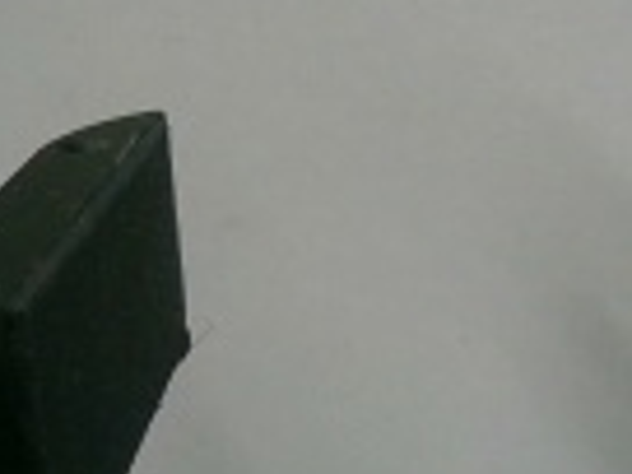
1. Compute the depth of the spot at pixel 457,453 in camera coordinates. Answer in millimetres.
I'd estimate 163 mm.
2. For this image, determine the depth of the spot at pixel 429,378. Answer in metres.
Roughly 0.171 m from the viewpoint.
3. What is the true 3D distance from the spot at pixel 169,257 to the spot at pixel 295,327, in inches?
Close to 3.3 in.
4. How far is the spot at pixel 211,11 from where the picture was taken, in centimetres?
That's 24.1 cm.
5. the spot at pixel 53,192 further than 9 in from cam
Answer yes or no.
no
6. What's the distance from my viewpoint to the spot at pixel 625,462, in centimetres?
Estimated at 15.1 cm.
